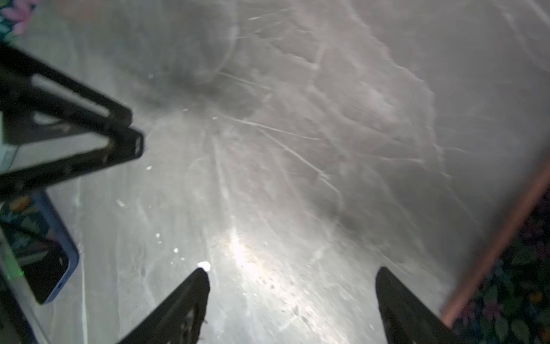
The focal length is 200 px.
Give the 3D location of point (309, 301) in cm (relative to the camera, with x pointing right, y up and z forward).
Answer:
(2.9, -9.9, 16.6)

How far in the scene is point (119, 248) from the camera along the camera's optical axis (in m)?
0.24

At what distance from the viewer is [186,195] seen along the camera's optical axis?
21.5 centimetres

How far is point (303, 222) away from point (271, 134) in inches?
3.22

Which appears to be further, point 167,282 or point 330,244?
point 167,282

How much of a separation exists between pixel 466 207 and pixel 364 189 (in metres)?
0.07

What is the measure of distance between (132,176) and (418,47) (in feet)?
1.02

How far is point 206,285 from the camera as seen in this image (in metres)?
0.10

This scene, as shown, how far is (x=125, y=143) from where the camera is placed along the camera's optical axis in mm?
110

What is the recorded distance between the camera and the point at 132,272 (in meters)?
0.23

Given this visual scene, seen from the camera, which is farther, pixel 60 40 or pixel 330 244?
pixel 60 40

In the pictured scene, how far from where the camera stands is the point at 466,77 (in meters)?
0.14

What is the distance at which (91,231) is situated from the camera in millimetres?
254

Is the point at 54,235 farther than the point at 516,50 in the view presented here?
Yes

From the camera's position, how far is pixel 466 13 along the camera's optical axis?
0.473ft

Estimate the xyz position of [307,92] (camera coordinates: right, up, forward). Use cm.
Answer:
(3.1, 7.0, 18.1)

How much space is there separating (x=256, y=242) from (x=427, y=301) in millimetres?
137

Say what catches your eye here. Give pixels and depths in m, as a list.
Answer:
- blue-rimmed slab [68,253]: 0.254 m
